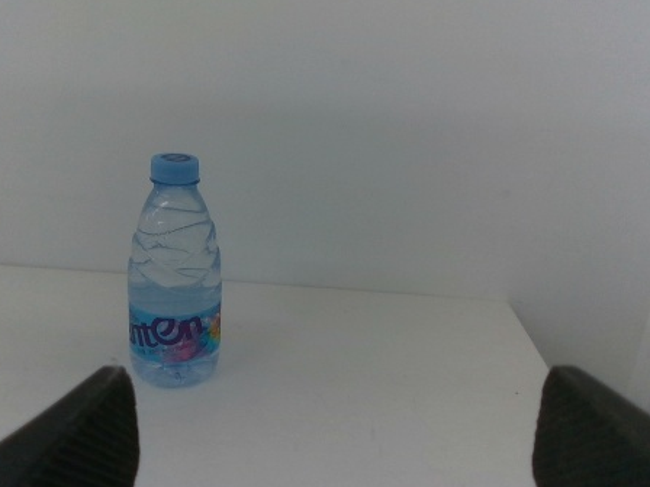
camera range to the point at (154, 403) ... 44.5 centimeters
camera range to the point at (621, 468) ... 9.2 centimeters
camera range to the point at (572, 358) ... 69.6 centimeters
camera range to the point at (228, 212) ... 63.7 centimeters
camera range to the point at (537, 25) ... 57.7 centimeters
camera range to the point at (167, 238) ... 43.5 centimeters
